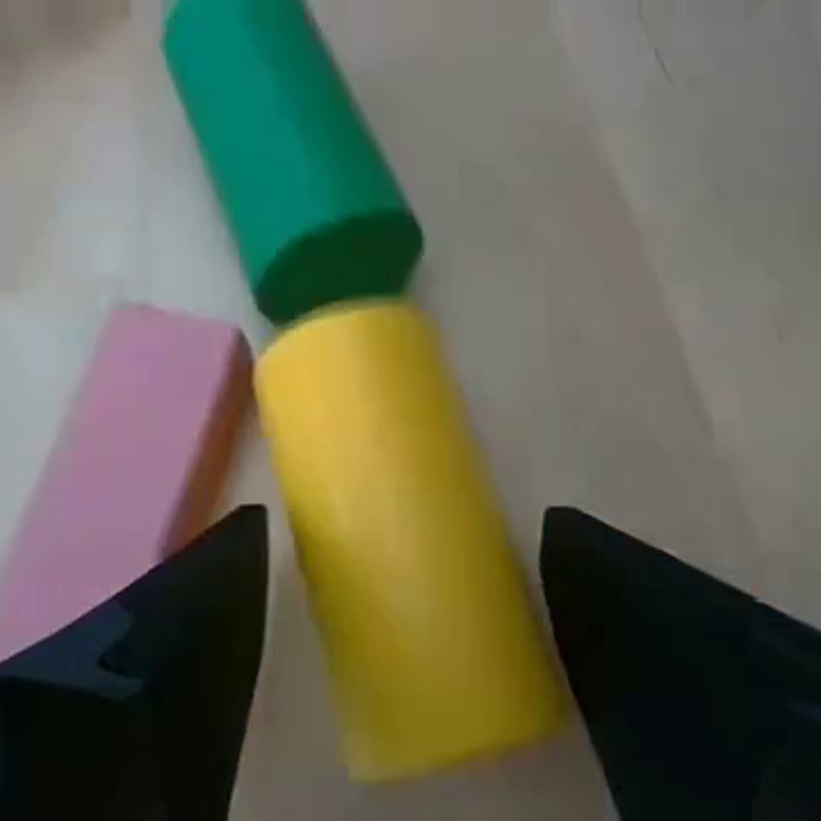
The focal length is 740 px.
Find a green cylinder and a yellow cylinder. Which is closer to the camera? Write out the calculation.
Green cylinder: pixel (324, 226), depth ≈ 11.1 cm
Yellow cylinder: pixel (436, 648), depth ≈ 8.9 cm
Compare the depths: 8.9 < 11.1
Closer to the camera: yellow cylinder
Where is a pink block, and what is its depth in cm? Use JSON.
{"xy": [122, 500], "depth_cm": 11.0}
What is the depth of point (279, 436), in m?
0.105
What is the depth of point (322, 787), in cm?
10.6
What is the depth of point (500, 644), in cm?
9.0
